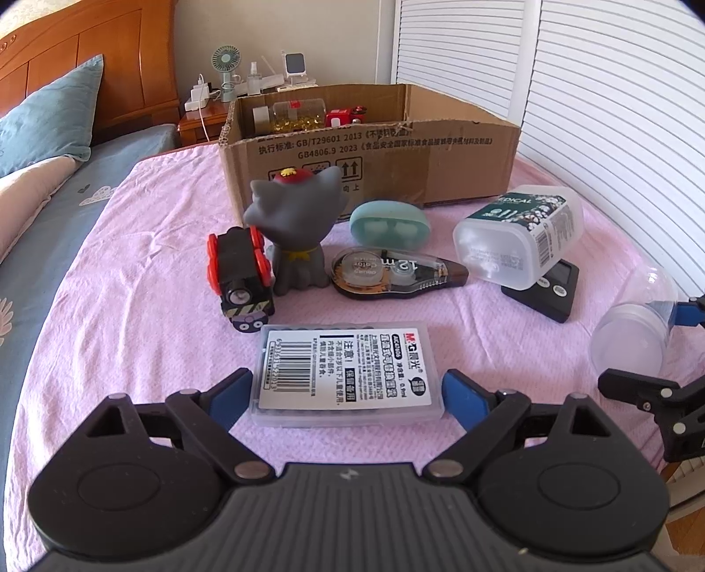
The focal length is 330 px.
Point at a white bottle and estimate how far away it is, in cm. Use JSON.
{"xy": [253, 80], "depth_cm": 90.0}
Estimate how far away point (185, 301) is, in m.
0.192
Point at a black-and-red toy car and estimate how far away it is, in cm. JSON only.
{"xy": [238, 265], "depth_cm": 15.0}
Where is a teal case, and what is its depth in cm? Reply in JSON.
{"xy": [378, 223], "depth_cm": 22.0}
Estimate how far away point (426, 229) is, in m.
0.222
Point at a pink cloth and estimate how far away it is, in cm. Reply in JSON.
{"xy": [135, 320], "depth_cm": 17.9}
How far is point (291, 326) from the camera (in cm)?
16.5
